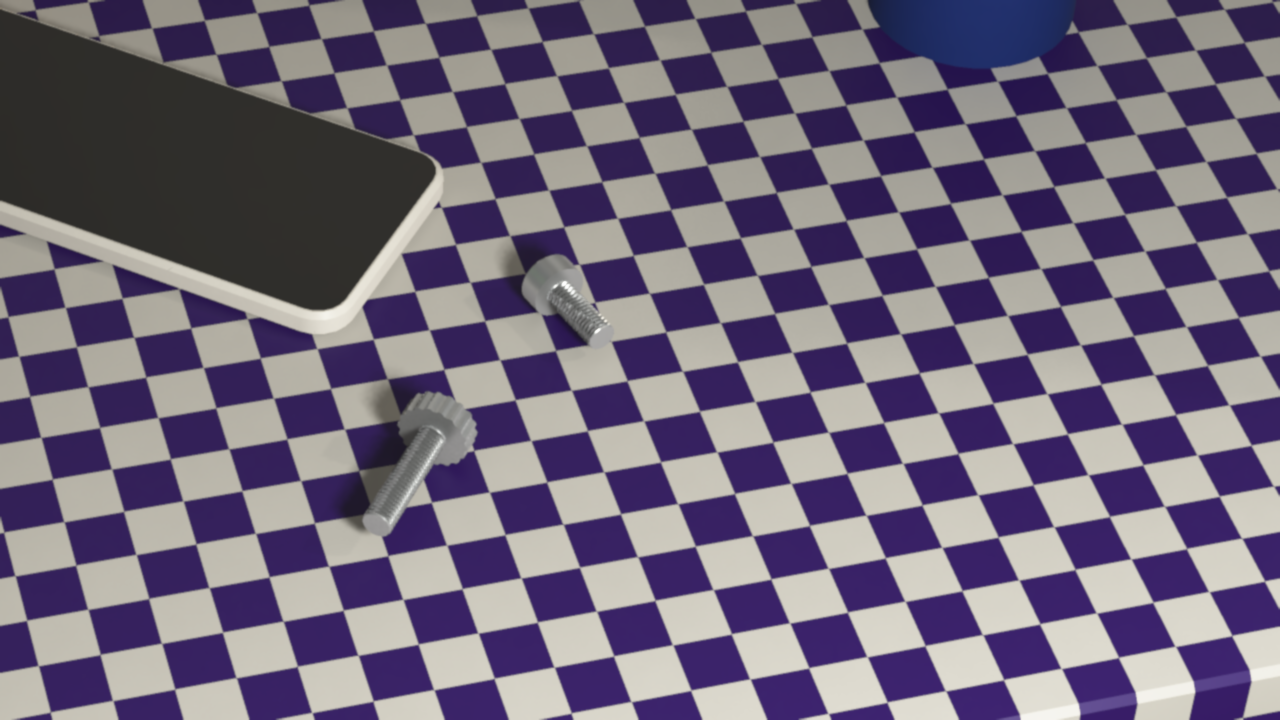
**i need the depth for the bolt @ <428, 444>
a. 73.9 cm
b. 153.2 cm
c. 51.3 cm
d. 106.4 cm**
d

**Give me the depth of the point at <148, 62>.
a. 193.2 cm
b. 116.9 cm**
b

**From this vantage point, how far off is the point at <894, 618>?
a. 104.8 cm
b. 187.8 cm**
a

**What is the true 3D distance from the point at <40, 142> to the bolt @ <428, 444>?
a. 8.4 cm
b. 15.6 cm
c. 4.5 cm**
b

